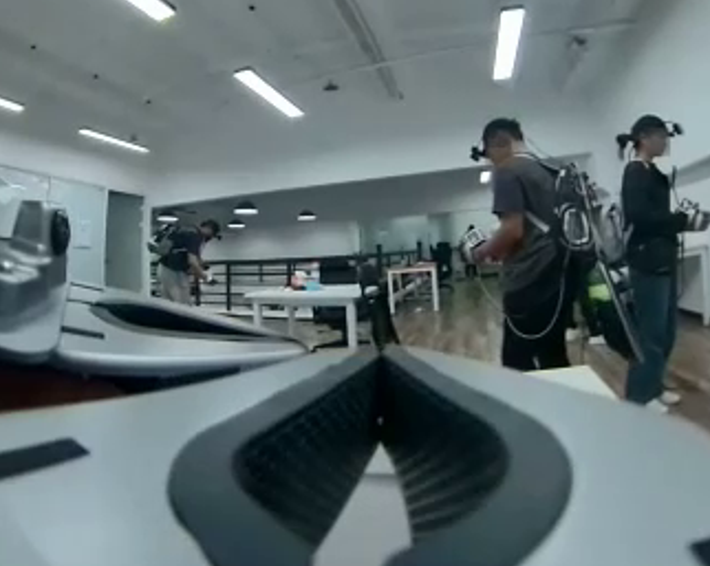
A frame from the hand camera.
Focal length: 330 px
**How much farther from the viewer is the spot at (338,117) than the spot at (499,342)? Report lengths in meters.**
1.41 m

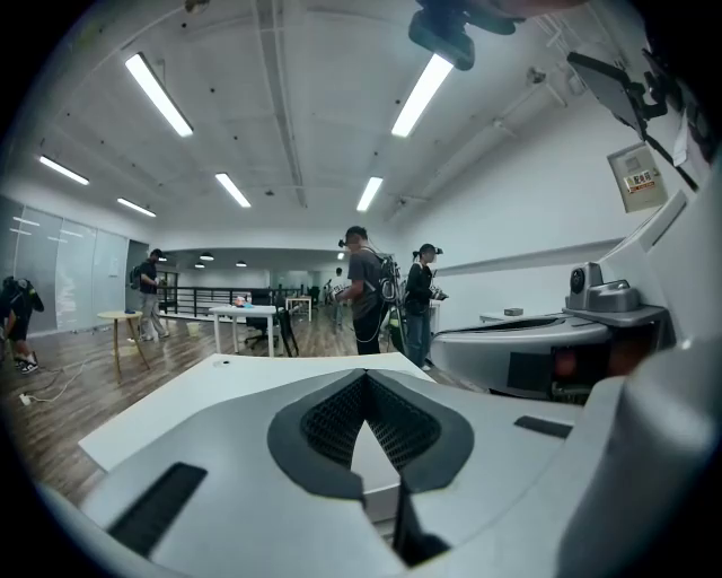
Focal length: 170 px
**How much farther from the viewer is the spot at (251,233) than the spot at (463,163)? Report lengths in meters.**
1.80 m

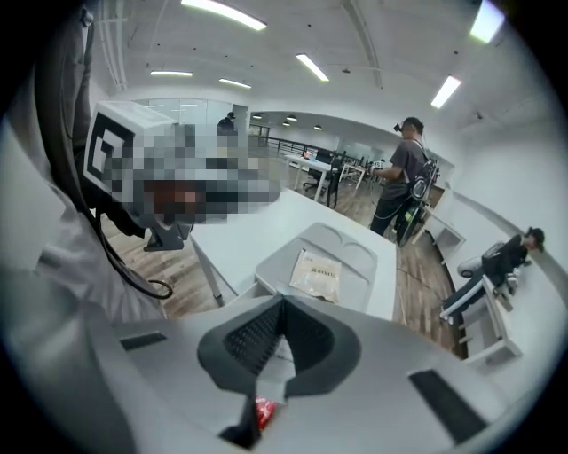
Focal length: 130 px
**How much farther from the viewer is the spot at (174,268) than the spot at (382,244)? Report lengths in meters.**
0.46 m

